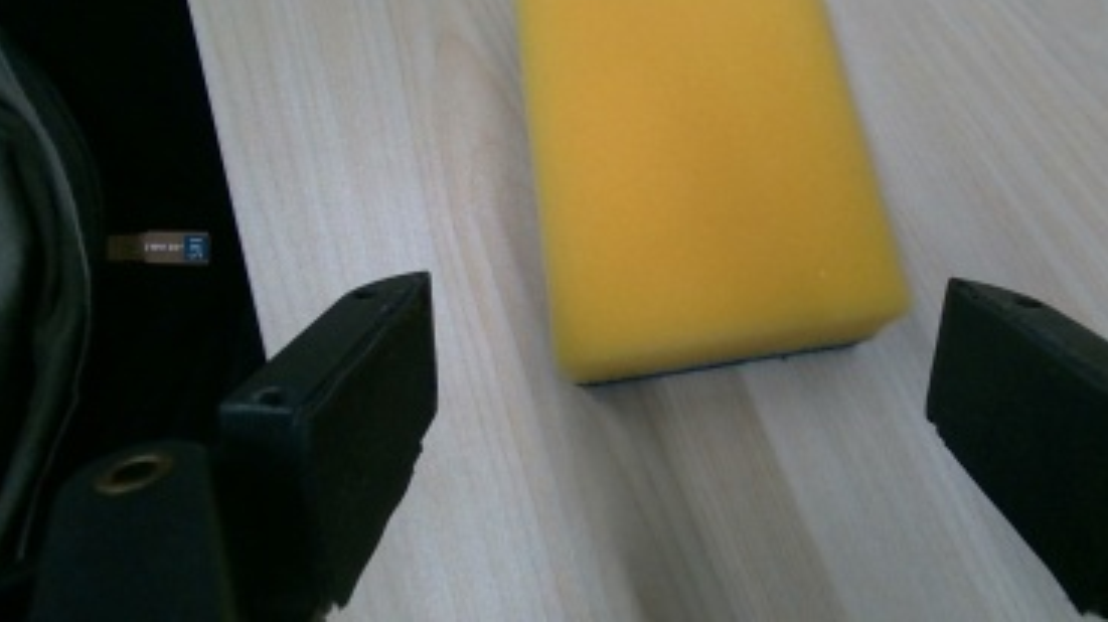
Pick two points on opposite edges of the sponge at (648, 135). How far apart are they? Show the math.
Actual span ≈ 6.8 cm
Opposite edges: (534, 152), (853, 105)
Apparent span = sqrt((853 - 534)^2 + (152 - 105)^2) = 322 px
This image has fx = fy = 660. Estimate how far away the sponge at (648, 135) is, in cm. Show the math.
Depth = focal length * actual span / apparent span = 660 * 6.8 / 322 = 13.9 cm
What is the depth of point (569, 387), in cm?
15.6
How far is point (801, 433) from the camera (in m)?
0.150
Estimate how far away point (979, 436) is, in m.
0.079
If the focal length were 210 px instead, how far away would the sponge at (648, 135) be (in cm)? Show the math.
Depth = focal length * actual span / apparent span = 210 * 6.8 / 322 = 4.4 cm
